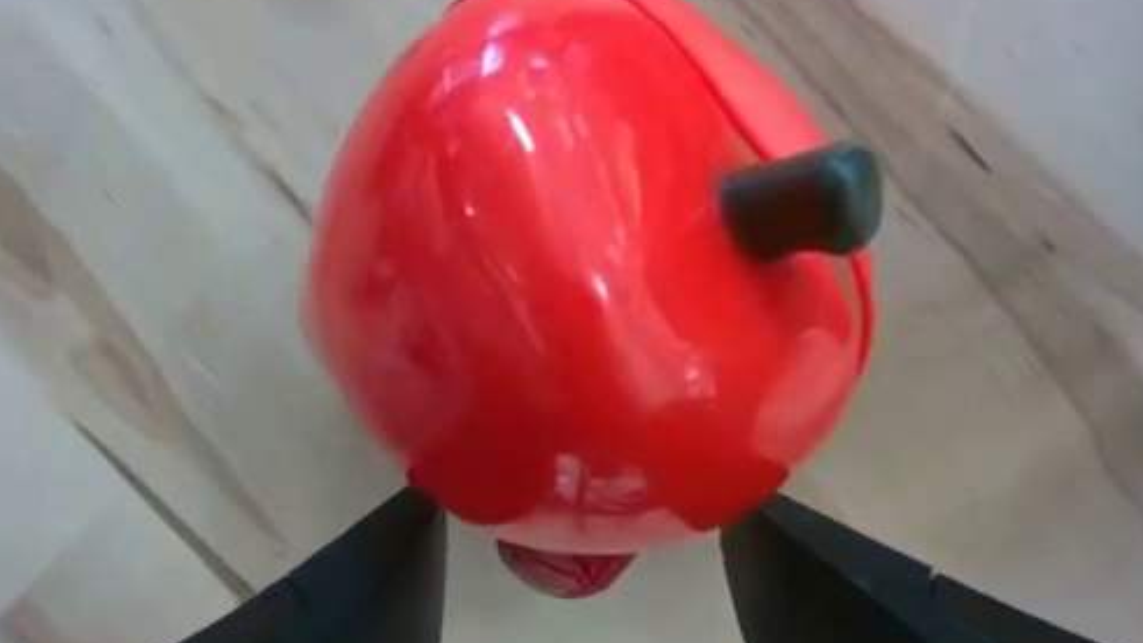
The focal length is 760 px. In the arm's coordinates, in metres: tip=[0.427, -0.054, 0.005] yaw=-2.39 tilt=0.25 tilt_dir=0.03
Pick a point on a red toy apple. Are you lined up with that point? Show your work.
Red toy apple: at (590, 269)
Going straight down, the gripper lands at: (606, 513)
Offset right in the picture ≈ 0.003 m
Offset up in the picture ≈ 0.037 m
Picture right, in the arm's axes = (cos(yaw), sin(yaw)) = (cos(-2.39), sin(-2.39)) = (-0.731, -0.683)
Picture up, in the arm's axes = (-sin(yaw), cos(yaw)) = (0.683, -0.731)
Move = offset right · picture right + offset up · picture up = 0.003 · (-0.731, -0.683) + 0.037 · (0.683, -0.731) = (0.023, -0.029) m
Goal = tip + move = (0.427, -0.054) + (0.023, -0.029) = (0.450, -0.083) m
Length of the move = √(0.023² + (-0.029)²) = 0.037 m
Lined up (within 0.02 m)? 0.037 ≥ 0.02, so no
